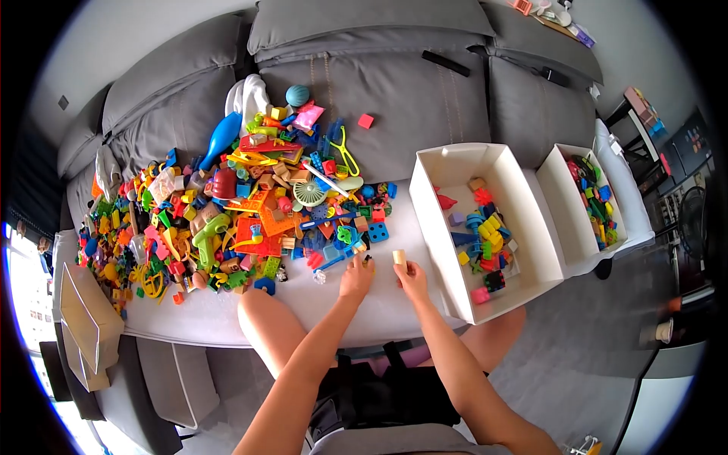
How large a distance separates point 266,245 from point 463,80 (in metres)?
0.752

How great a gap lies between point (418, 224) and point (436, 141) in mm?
244

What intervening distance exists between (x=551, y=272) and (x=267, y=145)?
77.7cm

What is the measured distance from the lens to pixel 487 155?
57.2cm

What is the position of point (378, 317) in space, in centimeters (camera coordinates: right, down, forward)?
(3.8, 23.2, 58.3)

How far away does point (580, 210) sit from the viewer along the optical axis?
0.507 m

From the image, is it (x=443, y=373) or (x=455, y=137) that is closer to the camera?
(x=443, y=373)

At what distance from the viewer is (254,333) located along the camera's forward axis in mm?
470

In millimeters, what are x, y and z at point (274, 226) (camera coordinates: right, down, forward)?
(-236, -7, 587)

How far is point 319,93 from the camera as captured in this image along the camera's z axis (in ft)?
1.779

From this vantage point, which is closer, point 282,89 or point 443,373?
point 443,373

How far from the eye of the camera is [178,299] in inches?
21.39

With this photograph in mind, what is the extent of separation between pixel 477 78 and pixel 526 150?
0.305m

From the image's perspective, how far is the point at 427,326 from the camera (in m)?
0.457

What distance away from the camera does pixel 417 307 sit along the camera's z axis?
1.615ft

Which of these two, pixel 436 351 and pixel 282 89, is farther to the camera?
pixel 282 89

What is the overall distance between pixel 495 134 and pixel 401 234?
513 mm

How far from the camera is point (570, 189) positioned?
1.740 feet

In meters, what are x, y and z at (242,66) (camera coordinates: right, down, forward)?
(-0.375, -0.504, 0.518)

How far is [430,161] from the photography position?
0.570 meters

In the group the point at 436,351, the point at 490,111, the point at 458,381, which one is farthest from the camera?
the point at 490,111

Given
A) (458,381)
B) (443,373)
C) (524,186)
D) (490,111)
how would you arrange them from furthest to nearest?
(490,111) → (524,186) → (443,373) → (458,381)

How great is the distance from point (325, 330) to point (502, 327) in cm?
39.9
